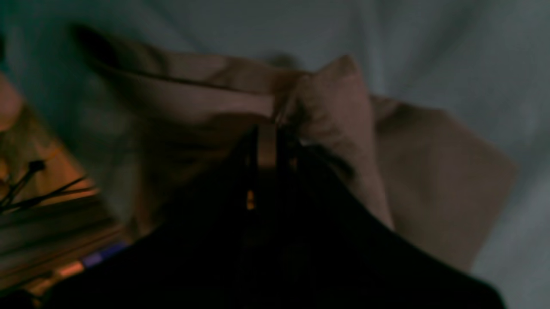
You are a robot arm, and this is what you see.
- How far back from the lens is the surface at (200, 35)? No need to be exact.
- About 18 cm from the camera.
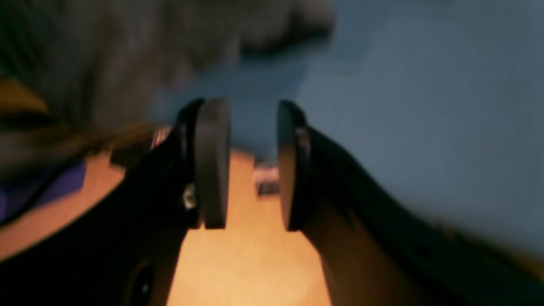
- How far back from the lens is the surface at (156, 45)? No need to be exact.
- About 20 cm from the camera.
